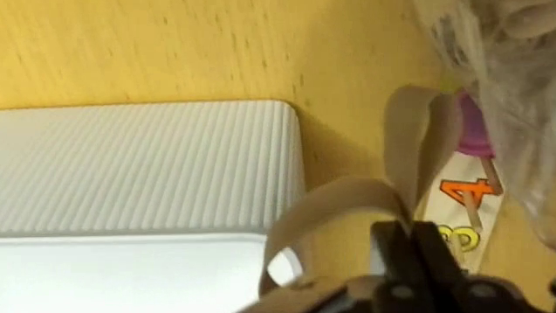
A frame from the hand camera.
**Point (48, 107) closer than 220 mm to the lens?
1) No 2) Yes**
1) No

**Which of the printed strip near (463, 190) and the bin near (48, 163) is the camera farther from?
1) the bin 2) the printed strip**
2) the printed strip

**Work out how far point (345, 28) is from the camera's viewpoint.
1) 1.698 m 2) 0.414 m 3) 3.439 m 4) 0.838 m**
2) 0.414 m

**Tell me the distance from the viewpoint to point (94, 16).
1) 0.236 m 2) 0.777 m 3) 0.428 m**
3) 0.428 m

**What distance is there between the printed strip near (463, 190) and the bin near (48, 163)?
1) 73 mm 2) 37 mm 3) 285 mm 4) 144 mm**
3) 285 mm

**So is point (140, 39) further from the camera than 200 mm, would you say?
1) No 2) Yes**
2) Yes

